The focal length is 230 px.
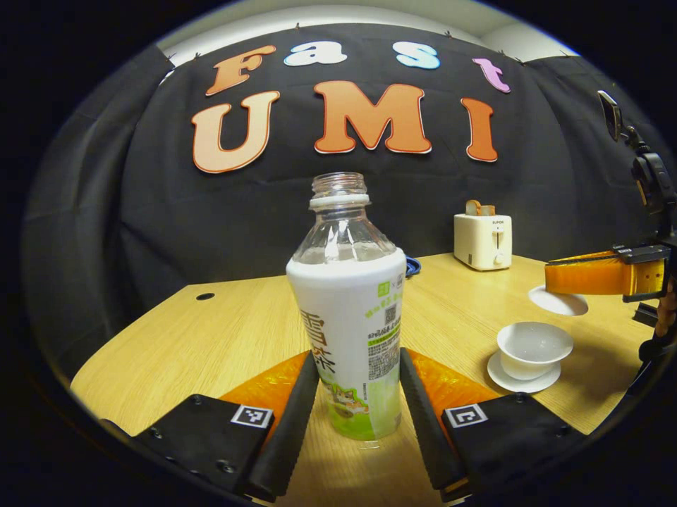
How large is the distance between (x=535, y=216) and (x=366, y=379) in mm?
787

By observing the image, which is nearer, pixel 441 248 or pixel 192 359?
pixel 192 359

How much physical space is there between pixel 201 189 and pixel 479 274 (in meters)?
0.811

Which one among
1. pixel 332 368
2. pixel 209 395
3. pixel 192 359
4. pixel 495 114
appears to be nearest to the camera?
pixel 332 368

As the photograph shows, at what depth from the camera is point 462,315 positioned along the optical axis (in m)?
0.299

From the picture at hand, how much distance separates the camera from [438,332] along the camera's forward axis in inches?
10.25

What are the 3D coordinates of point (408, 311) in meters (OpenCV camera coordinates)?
(0.113, 0.108, 0.342)

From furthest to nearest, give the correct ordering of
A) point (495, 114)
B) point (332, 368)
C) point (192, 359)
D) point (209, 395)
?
1. point (495, 114)
2. point (192, 359)
3. point (209, 395)
4. point (332, 368)

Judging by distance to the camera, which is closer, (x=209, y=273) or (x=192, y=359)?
(x=192, y=359)

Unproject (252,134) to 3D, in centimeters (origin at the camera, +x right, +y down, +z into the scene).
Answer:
(-25.5, -38.7, 52.9)

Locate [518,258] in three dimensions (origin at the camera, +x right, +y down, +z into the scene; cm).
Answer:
(58.2, 1.4, 56.2)

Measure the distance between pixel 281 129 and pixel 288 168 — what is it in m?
0.138

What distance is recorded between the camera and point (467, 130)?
54.5 cm

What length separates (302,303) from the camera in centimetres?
9.5

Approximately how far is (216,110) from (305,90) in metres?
0.292

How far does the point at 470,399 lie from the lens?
0.067 meters

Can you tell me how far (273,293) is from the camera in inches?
19.68

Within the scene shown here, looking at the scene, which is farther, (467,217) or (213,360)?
(467,217)

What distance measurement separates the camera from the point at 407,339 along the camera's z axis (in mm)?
255

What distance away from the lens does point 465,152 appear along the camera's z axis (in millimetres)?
567

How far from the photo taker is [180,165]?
0.527 metres

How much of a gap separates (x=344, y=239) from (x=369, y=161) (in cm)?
57.4

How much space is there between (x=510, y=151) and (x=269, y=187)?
0.788m
